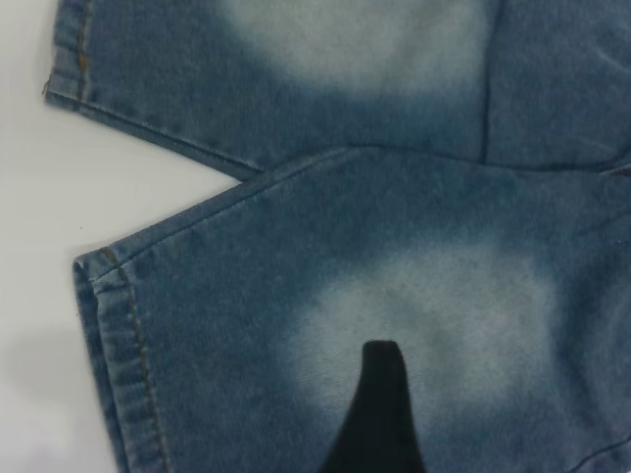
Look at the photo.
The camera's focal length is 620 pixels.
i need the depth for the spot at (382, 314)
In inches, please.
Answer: 10.7
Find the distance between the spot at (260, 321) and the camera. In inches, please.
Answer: 10.2
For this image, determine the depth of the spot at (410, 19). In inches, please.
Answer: 10.9
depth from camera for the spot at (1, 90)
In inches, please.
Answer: 9.2
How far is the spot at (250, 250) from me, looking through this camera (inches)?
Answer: 10.1
